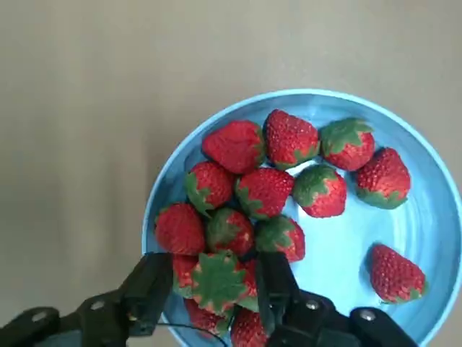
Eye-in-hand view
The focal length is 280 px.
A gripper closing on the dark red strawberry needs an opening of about 3.2 cm.
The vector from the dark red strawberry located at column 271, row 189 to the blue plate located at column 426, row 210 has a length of 10.3 cm.
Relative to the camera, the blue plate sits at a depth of 17.7 cm.
